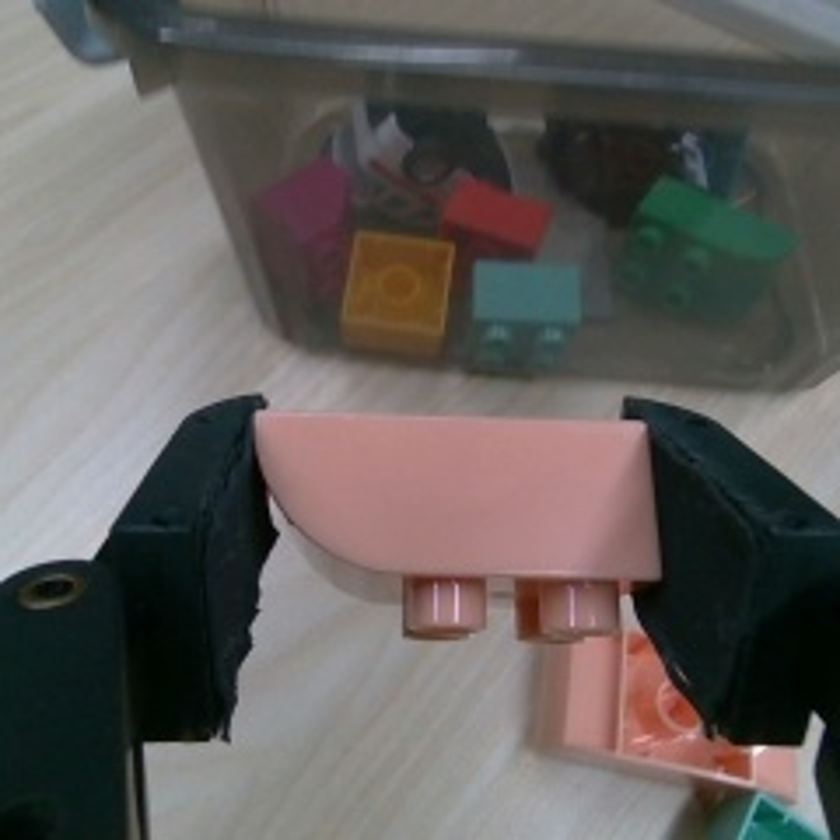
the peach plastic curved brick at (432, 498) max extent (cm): 4.3
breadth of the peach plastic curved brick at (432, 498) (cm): 1.8
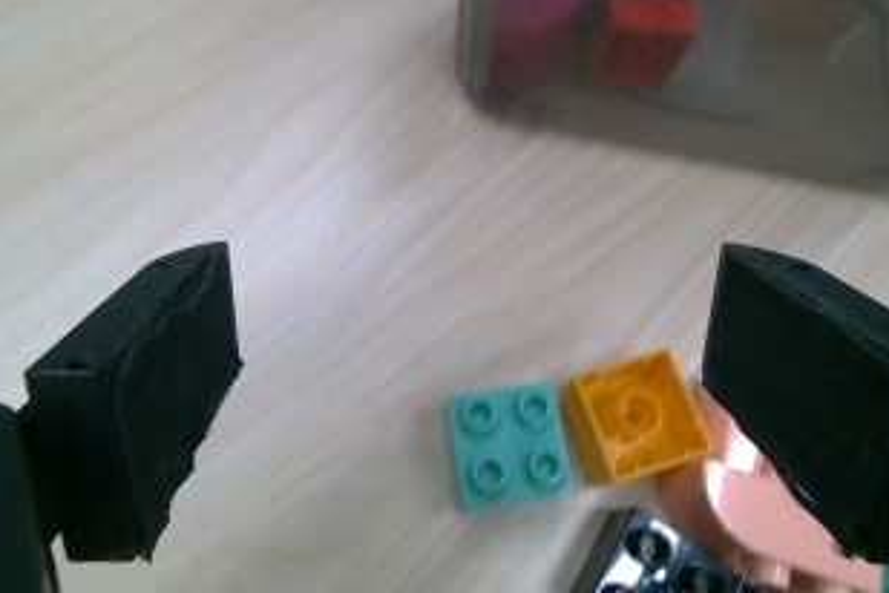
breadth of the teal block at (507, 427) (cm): 3.1
